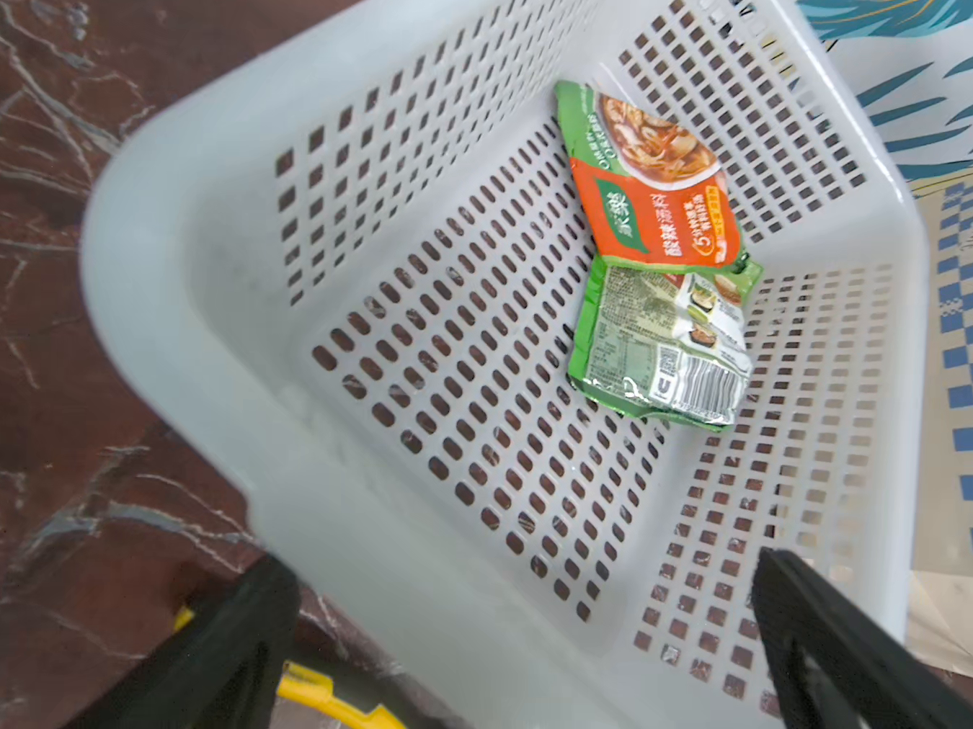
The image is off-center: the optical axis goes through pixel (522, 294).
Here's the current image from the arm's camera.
Q: Output the position of the green packet minus the position of the fingertips, along camera axes x right, y up, z forward, in centimetres.
A: (7.5, 1.8, 16.9)
